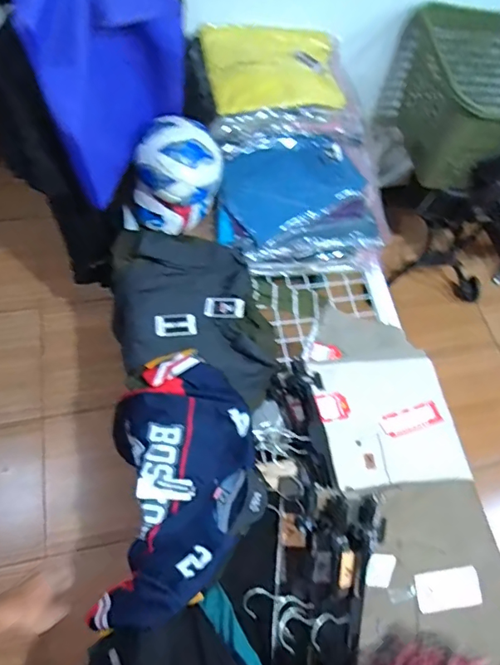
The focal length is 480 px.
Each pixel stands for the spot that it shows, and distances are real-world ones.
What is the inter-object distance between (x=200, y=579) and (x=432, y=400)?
1.914 feet

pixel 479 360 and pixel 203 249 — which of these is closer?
pixel 203 249

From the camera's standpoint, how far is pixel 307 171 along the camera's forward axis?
1245 millimetres

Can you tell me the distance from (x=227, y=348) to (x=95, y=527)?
0.700m

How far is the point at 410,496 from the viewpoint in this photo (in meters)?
0.818

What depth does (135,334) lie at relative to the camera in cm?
109.5

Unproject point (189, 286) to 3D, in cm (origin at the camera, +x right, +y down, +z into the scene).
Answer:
(-14.6, -11.2, 115.2)

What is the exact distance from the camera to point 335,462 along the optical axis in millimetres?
930

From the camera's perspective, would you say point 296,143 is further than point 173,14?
Yes

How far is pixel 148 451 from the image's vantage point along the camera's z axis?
96.2 cm

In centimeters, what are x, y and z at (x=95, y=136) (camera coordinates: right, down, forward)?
(-32.9, -41.7, 101.1)

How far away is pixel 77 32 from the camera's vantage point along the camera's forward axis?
82.2 cm

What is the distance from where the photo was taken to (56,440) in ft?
4.786

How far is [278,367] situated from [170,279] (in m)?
0.342

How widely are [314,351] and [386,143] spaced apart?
1.028m

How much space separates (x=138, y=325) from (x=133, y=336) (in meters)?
0.027

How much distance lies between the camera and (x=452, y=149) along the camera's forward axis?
129.9cm

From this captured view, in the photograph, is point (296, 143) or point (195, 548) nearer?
point (195, 548)

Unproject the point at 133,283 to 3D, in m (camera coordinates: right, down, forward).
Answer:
(-0.274, -0.116, 1.117)

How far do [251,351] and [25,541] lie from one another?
0.880m

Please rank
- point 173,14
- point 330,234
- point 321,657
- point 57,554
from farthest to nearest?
point 57,554
point 330,234
point 173,14
point 321,657

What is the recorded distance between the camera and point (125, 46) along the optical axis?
0.910 metres

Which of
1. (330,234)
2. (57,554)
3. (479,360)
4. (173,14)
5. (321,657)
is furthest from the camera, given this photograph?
(479,360)
